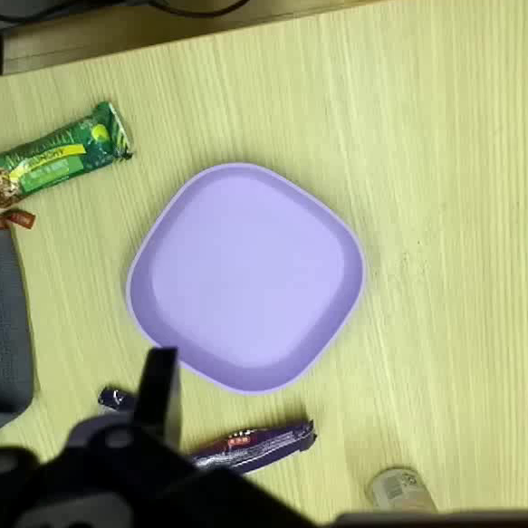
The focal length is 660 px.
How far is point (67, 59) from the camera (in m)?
1.244
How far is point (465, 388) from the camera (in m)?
0.624
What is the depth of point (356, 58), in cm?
54.1
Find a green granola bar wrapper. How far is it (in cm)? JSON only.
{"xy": [52, 158], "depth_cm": 53.5}
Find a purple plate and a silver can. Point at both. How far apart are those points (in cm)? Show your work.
Purple plate: at (246, 266), depth ≈ 58.9 cm
Silver can: at (401, 492), depth ≈ 61.0 cm
Difference in the image plane ≈ 25.2 cm
Depth difference = 61.0 - 58.9 = 2.1 cm
Straight-line distance = √(difference in the image plane² + depth difference²) = √(25.2² + 2.1²) = 25.3 cm
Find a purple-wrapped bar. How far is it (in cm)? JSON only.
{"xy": [258, 446], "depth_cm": 61.0}
